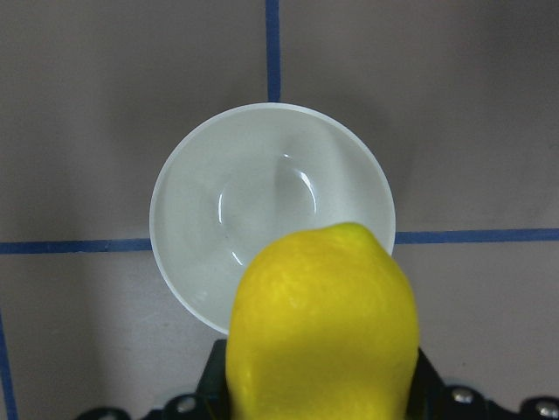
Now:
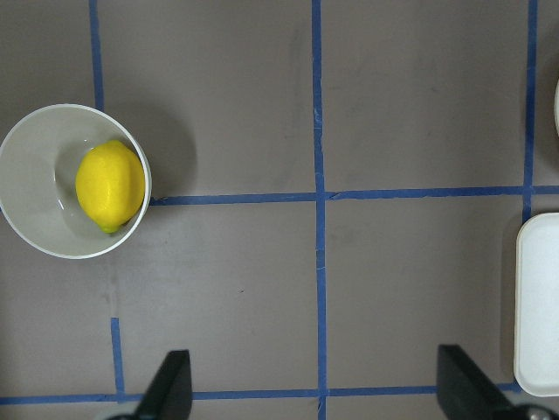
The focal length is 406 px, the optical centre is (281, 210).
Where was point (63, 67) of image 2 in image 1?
[221, 43]
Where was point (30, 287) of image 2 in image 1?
[166, 354]
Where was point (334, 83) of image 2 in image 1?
out of view
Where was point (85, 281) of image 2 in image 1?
hidden
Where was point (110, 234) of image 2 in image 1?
hidden
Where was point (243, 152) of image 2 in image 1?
[484, 169]
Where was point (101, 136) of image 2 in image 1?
[279, 147]
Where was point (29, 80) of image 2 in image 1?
[169, 64]
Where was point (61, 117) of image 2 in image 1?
[246, 124]
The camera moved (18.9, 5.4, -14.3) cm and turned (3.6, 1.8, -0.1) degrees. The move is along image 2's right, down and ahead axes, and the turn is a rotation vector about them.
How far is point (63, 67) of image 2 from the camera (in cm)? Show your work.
Match in image 1: (221, 43)
Lens distortion: small
Without the rotation = (221, 43) rotated by (-3.6, -1.8, 0.1) degrees = (210, 71)
Parallax in x = 210 - 63 = 147 px
Pixels from centre = 210 - 281 = -71 px
Depth = (focal length · move right - pixels from centre · move ahead) / parallax = (406 · 18.9 - (-71) · (-14.3)) / 147 = (7673.4 - 1015.3) / 147 = 6658.1 / 147 = 45.3 cm
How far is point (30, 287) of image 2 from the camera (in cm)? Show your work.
Match in image 1: (166, 354)
Lens distortion: small
Without the rotation = (166, 354) rotated by (-3.6, -1.8, 0.1) degrees = (149, 385)
Parallax in x = 149 - 30 = 119 px
Pixels from centre = 149 - 281 = -132 px
Depth = (focal length · move right - pixels from centre · move ahead) / parallax = (406 · 18.9 - (-132) · (-14.3)) / 119 = (7673.4 - 1887.6) / 119 = 5785.8 / 119 = 48.6 cm
